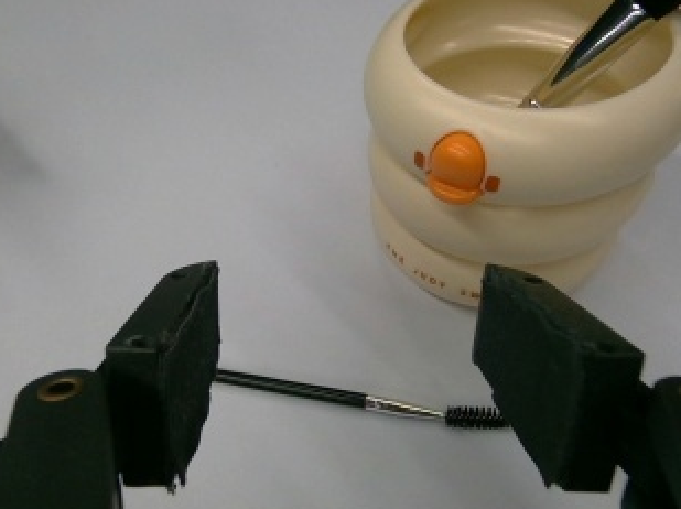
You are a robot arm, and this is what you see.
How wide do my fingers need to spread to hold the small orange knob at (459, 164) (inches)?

approx. 0.6 in

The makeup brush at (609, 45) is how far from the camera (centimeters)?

approx. 14.7 cm

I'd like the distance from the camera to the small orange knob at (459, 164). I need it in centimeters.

approx. 13.4 cm

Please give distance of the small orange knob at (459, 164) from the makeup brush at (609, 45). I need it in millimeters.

approx. 65 mm

